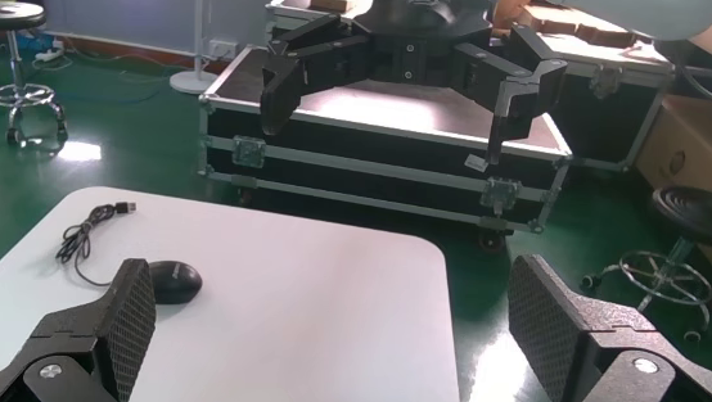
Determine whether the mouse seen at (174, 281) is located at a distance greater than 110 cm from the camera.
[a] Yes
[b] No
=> b
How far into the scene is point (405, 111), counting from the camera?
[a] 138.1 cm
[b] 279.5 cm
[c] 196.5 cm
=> c
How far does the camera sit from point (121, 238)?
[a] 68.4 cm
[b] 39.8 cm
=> a
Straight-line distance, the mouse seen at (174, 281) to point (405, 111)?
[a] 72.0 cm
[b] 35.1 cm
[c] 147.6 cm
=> c
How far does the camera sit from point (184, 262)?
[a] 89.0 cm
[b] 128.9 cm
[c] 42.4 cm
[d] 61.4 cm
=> d
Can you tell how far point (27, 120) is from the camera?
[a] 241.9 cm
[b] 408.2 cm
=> a
